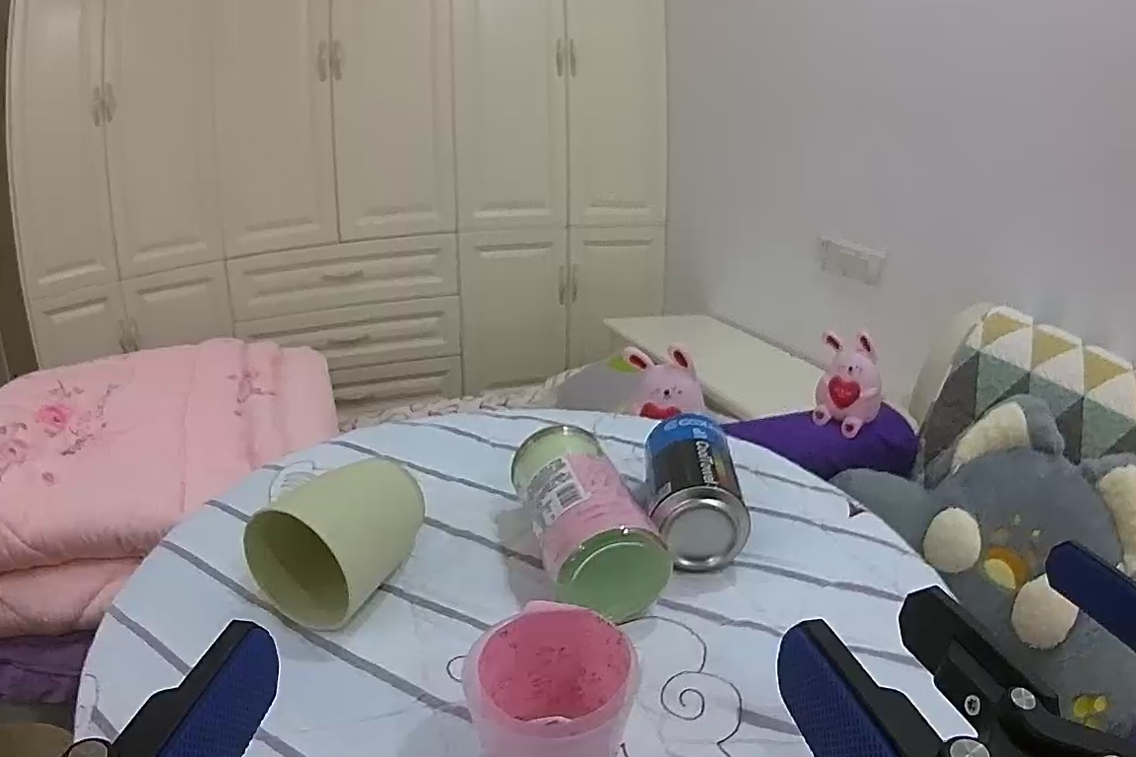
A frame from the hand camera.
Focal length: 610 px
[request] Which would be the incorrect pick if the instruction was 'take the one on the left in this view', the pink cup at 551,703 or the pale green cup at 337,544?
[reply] the pink cup
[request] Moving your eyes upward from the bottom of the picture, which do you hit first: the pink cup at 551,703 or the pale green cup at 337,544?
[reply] the pink cup
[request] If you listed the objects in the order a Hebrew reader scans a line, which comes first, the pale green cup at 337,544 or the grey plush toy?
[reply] the grey plush toy
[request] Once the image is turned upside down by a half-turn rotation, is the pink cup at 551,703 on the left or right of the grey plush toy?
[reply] right
